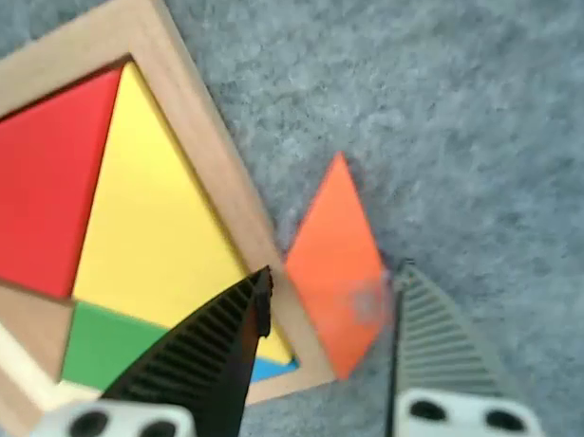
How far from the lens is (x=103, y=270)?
0.117 m

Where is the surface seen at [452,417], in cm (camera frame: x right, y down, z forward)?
(2.7, 3.3, 7.2)

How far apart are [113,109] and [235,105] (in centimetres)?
2.8

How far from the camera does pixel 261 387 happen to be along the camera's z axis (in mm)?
140

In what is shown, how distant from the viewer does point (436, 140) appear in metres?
0.106

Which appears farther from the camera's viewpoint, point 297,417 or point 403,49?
point 297,417

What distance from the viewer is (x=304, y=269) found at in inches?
4.81

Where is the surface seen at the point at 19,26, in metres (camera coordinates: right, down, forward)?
(-0.062, -0.044, 0.097)

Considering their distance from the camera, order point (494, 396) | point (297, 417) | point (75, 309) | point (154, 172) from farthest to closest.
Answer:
point (297, 417) > point (75, 309) > point (154, 172) > point (494, 396)

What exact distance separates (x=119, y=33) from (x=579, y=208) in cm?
11.9

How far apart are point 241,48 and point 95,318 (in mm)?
86

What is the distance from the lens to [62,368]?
5.42 inches

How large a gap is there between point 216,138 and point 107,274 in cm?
5.1

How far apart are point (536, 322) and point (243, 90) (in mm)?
110

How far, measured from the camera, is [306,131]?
10.6 cm

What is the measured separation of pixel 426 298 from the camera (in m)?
0.107

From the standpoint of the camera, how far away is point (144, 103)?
96mm

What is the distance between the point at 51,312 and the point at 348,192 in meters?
0.093

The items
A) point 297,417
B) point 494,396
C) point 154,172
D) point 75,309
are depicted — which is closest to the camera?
point 494,396

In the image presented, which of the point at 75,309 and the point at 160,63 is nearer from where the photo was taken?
the point at 160,63

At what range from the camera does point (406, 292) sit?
0.110 m

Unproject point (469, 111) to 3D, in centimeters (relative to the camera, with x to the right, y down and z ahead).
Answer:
(4.2, -2.5, 10.3)

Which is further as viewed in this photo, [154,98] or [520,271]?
[520,271]
